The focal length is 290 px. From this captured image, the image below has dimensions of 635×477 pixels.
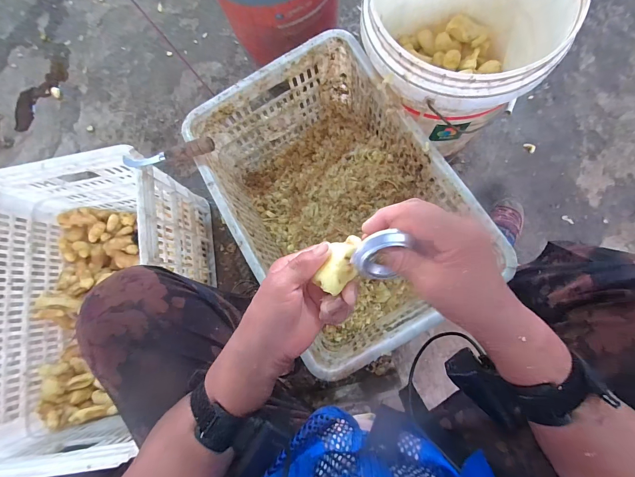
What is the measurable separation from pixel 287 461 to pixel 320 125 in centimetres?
67.5

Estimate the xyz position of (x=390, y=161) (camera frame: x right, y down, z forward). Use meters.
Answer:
(0.157, -0.165, 0.613)

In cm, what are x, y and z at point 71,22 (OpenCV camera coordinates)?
(-78.5, -68.8, 91.3)

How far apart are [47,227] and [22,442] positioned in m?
0.43

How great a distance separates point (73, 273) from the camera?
68.7 centimetres

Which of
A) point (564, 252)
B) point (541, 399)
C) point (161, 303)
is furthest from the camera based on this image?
point (564, 252)

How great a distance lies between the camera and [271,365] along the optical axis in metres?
0.28

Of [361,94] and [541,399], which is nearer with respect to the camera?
[541,399]

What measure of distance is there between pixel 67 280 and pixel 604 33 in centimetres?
153.3

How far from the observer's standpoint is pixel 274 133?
0.68 meters

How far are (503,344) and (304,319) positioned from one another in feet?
0.57

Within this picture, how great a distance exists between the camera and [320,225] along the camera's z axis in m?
0.67

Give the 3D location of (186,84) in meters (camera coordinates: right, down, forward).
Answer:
(-0.390, -0.460, 0.854)

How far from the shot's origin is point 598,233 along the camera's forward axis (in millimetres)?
724

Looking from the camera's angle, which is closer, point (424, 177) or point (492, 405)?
point (492, 405)

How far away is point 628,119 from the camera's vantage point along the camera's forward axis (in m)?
0.74

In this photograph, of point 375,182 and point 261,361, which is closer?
point 261,361

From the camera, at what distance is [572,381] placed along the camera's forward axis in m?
0.22

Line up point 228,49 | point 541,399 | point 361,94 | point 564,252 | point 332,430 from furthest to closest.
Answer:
point 228,49 → point 361,94 → point 564,252 → point 332,430 → point 541,399

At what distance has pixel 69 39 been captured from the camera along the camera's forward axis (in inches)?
35.89

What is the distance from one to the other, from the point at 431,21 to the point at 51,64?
3.698 feet

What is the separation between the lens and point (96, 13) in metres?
0.92

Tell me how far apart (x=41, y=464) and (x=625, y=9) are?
162.6 cm
